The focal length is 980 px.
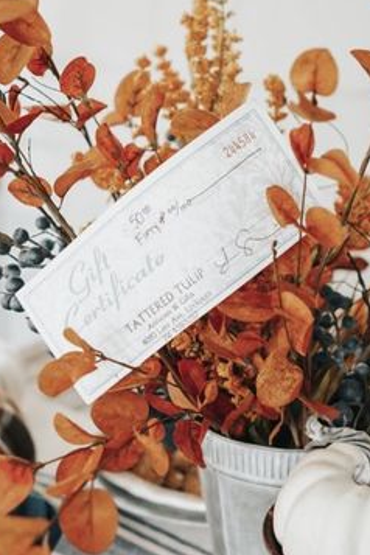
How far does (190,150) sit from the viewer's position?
2.05 ft

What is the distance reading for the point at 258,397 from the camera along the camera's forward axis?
24.4 inches

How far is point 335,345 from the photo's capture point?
665 millimetres

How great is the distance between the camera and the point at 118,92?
682 mm

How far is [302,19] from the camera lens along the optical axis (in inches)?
62.0

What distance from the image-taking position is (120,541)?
0.95 meters

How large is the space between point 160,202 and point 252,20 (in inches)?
42.5

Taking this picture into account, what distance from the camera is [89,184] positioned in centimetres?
190

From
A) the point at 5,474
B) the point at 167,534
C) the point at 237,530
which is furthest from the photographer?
the point at 167,534

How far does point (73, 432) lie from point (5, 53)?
223mm

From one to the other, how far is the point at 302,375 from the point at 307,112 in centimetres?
16

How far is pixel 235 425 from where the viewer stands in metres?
0.71

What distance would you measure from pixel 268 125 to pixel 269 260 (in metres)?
0.09

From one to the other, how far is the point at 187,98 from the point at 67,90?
118 millimetres

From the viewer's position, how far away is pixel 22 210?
2172mm

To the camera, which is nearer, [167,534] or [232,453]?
[232,453]

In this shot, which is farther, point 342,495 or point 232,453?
point 232,453

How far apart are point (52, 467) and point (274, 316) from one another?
0.57 m

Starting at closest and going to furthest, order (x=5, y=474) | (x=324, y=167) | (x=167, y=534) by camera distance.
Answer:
(x=5, y=474) < (x=324, y=167) < (x=167, y=534)

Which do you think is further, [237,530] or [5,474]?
[237,530]

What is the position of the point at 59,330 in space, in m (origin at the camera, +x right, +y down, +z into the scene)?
(-0.08, 0.04, 0.65)

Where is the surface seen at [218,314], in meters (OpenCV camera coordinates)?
(0.02, 0.03, 0.68)

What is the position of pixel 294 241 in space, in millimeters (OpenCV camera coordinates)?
(73, -24, 648)
